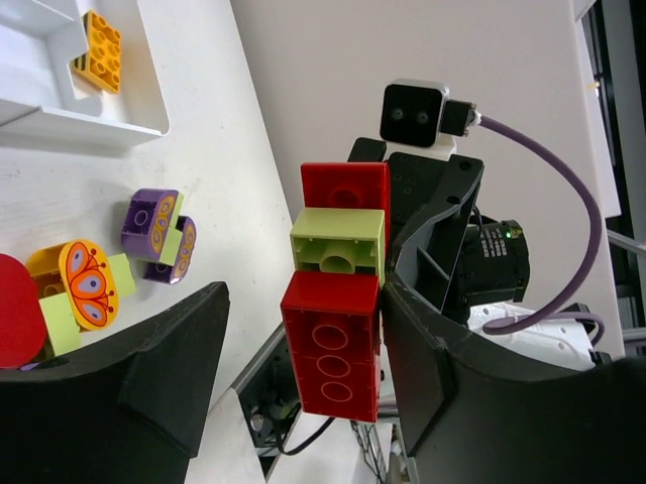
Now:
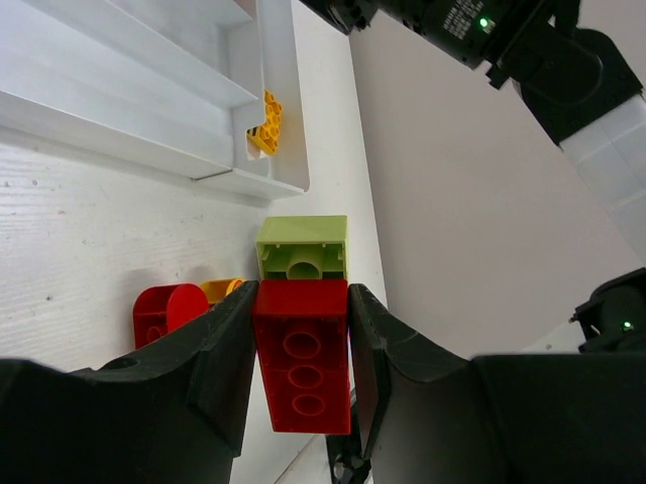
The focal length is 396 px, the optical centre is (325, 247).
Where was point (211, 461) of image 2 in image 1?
on the gripper
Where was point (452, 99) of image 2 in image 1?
[339, 25]
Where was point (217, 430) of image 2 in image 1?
on the gripper
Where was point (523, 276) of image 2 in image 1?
hidden
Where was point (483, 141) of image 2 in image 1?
[375, 69]
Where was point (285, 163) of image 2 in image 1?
[137, 103]
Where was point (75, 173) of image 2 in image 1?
out of view
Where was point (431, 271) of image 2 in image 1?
hidden
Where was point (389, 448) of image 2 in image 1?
on the gripper
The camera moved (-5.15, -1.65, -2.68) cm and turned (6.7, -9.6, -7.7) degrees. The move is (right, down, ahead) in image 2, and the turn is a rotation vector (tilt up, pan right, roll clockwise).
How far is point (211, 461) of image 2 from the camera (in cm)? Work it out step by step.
Same point in image 1: it moves with the camera, so can't triangulate
Depth ≈ 8.1 cm
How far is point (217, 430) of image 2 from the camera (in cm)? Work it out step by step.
Same point in image 1: it moves with the camera, so can't triangulate
Depth ≈ 8.3 cm
